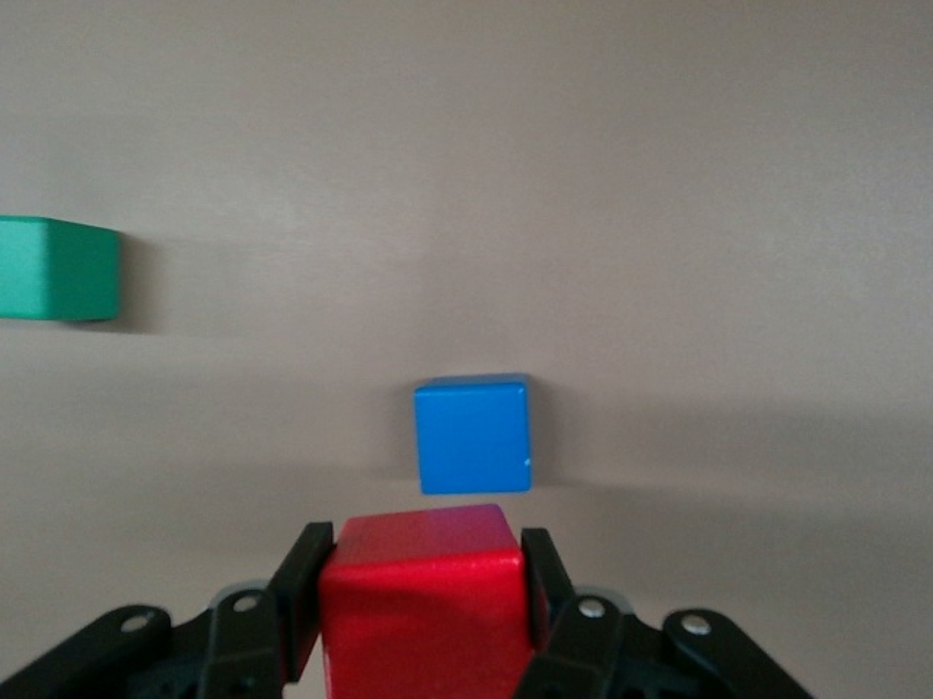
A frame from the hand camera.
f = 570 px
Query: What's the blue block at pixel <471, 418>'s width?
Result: around 5 centimetres
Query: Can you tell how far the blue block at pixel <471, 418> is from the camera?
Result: around 25 centimetres
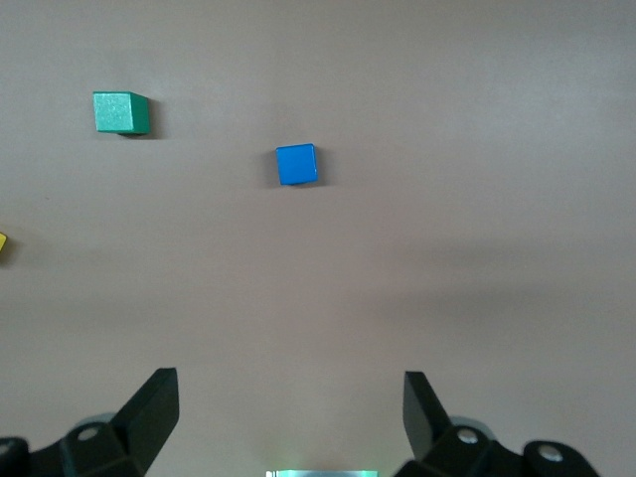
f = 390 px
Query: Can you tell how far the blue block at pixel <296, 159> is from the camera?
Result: around 51 centimetres
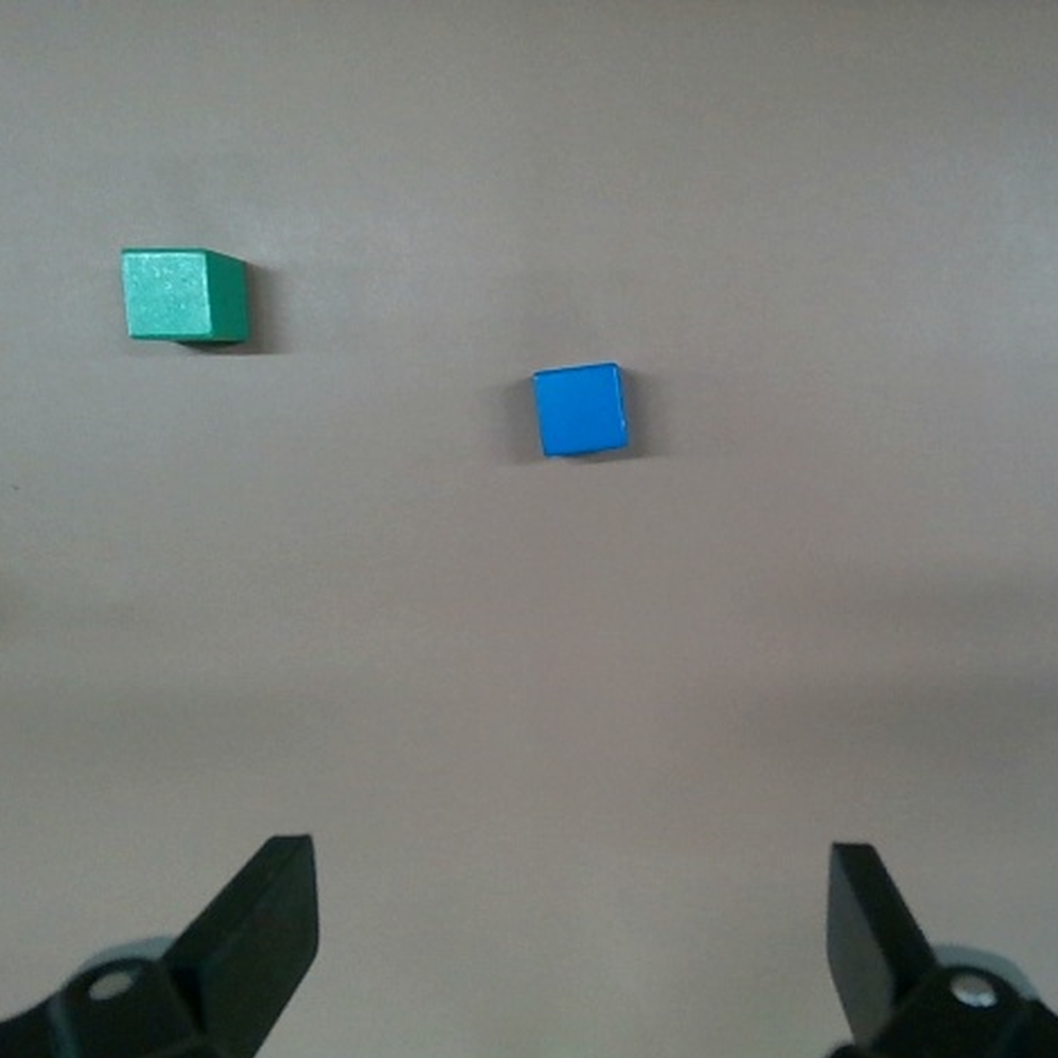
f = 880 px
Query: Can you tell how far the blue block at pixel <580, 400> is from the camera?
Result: around 51 centimetres
